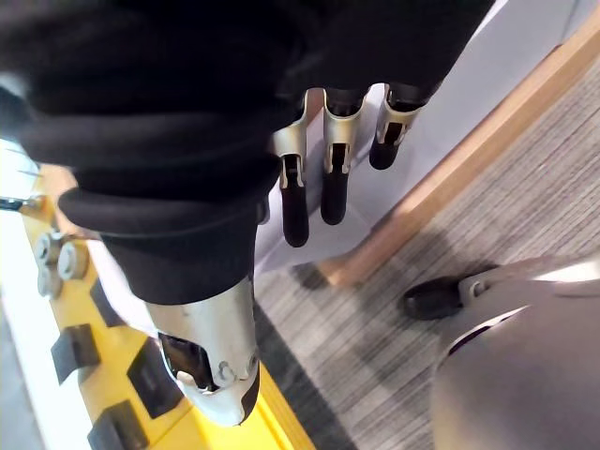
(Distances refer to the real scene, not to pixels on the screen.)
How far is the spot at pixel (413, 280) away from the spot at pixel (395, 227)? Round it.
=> about 18 cm
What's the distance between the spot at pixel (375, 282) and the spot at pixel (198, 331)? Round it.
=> about 58 cm
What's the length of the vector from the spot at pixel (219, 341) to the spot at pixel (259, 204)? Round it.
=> about 4 cm
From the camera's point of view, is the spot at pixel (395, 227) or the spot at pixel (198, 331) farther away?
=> the spot at pixel (395, 227)
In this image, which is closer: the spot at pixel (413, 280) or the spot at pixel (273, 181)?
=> the spot at pixel (273, 181)
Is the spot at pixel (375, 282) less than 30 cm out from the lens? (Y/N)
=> N
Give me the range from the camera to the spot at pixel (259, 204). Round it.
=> about 7 cm
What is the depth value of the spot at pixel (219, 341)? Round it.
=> about 7 cm
